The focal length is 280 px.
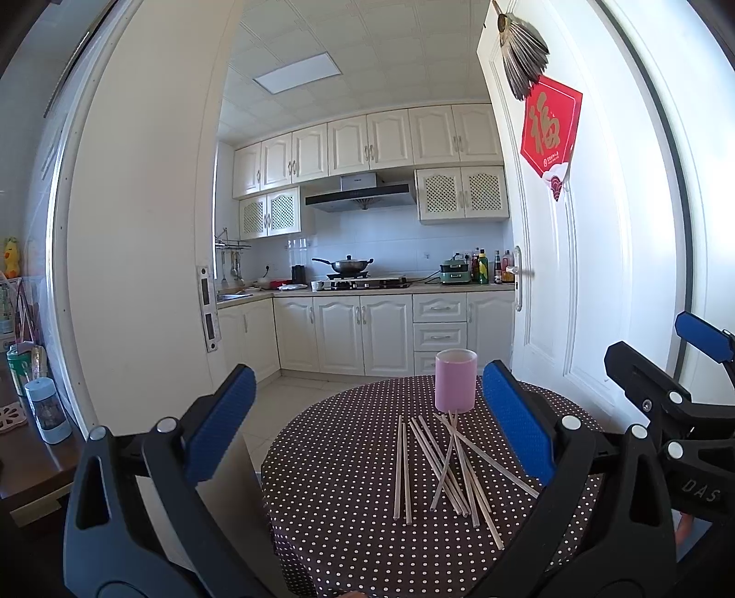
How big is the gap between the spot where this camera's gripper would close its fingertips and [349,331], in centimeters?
206.9

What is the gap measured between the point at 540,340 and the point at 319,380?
1808 mm

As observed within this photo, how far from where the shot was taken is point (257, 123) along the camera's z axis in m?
2.093

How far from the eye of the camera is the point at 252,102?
1.744 meters

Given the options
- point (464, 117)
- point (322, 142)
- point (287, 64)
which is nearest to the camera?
point (287, 64)

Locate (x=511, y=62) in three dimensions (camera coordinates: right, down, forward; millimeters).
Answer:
(465, -727, 634)

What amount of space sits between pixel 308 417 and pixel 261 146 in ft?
8.717

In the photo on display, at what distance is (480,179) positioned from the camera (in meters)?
2.058

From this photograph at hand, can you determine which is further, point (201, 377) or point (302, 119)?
point (302, 119)

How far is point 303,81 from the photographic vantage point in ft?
5.207

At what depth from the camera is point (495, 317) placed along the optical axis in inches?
74.02

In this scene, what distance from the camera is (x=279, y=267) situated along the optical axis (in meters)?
2.810

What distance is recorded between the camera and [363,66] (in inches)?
58.34

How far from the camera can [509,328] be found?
1860 mm

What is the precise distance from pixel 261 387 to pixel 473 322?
167.3 cm

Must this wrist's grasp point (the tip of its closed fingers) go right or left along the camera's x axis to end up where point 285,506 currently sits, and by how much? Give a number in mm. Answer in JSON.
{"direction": "left", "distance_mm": 103}

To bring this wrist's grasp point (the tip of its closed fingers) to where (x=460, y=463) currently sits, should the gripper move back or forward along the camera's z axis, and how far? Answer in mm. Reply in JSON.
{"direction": "forward", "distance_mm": 182}

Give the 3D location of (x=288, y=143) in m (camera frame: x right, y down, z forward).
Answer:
(-0.750, -1.291, 2.323)

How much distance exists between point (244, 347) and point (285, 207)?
4.318 ft

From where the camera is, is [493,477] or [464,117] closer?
[493,477]

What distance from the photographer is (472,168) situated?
2060 mm

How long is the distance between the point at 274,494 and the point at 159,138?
0.521 metres

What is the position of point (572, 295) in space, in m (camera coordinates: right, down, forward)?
(0.542, 0.030, 0.627)

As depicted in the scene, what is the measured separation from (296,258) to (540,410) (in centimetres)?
280.7

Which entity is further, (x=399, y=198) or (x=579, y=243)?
(x=399, y=198)

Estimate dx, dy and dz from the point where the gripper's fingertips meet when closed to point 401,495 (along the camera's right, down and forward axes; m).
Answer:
(0.038, 0.223, 0.145)

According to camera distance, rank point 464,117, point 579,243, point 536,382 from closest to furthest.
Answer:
point 579,243
point 536,382
point 464,117
